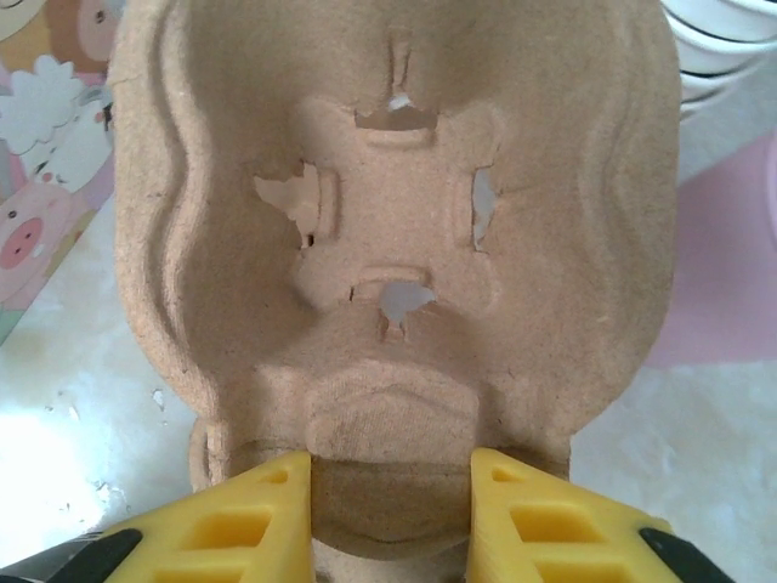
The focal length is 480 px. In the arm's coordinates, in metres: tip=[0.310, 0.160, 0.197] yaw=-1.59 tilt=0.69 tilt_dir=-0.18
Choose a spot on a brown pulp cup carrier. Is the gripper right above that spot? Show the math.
Brown pulp cup carrier: pixel (304, 142)
Going straight down, the gripper lands at: (392, 477)
Offset right in the image ≈ -0.021 m
Offset up in the image ≈ 0.081 m
Image right, in the arm's axes = (cos(yaw), sin(yaw)) = (cos(-1.59), sin(-1.59)) = (-0.019, -1.000)
Image up, in the arm's axes = (-sin(yaw), cos(yaw)) = (1.000, -0.019)
Move = offset right × image right + offset up × image up = -0.021 × (-0.019, -1.000) + 0.081 × (1.000, -0.019) = (0.081, 0.019) m
New position = tip + move = (0.310, 0.160) + (0.081, 0.019) = (0.391, 0.179) m
Distance to move = √(0.081² + 0.019²) = 0.083 m
Lined up (within 0.02 m)? 0.083 ≥ 0.02, so no
